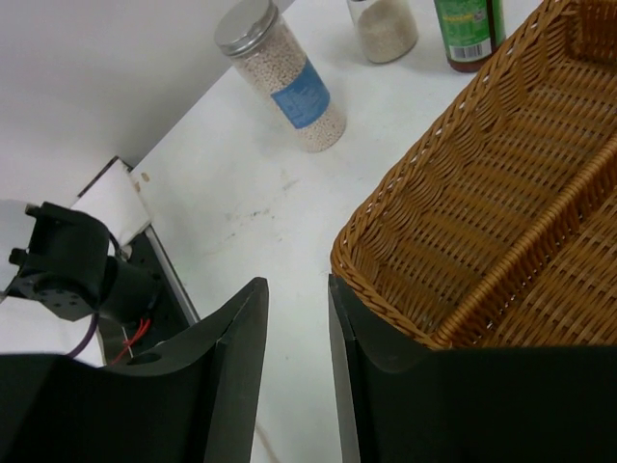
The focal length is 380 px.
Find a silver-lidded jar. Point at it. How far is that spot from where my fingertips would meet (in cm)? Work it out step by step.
Where the fingertips would meet: at (297, 284), depth ~ 14.9 cm
Silver-lidded jar: at (284, 82), depth ~ 33.8 cm
Ahead = object depth - fingertip depth = 33.8 - 14.9 = 18.9 cm
Right of the fingertips ~ -1.8 cm
Down from the fingertips ~ -15.5 cm
Distance = sqrt(ahead**2 + right**2 + down**2) = sqrt(18.9**2 + (-1.8)**2 + (-15.5)**2) = 24.5 cm
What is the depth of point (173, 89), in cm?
62.6
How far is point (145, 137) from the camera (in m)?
0.645
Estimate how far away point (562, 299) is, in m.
0.242
